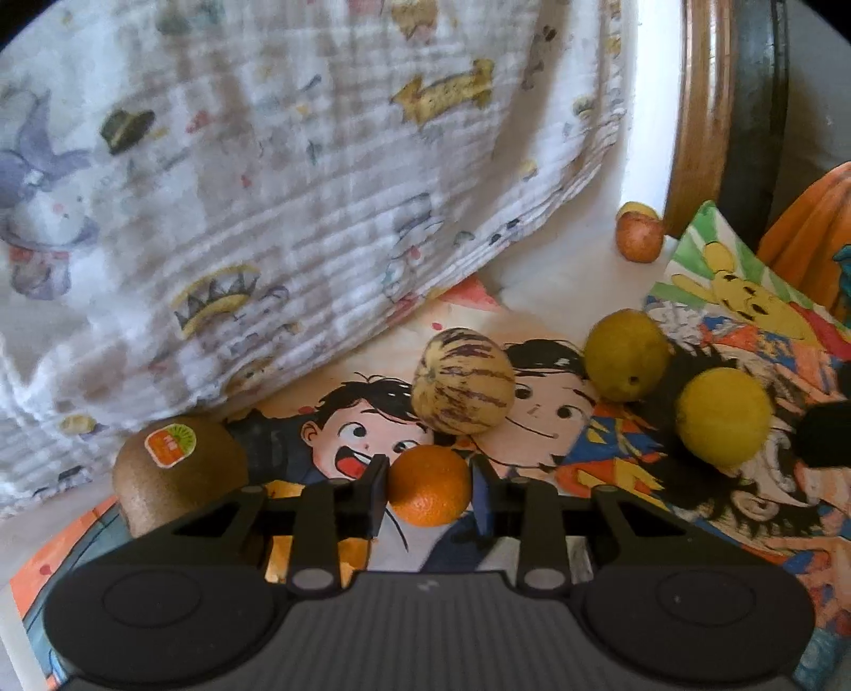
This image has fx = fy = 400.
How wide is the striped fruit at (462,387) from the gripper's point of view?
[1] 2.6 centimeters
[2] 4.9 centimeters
[2]
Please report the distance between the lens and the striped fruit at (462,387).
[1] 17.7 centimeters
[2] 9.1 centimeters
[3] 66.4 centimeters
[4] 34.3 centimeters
[1]
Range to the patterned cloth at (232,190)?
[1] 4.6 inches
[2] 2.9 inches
[1]
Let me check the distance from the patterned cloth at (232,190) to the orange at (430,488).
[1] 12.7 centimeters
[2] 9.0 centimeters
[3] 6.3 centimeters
[1]
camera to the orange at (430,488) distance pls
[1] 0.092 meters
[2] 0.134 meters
[2]
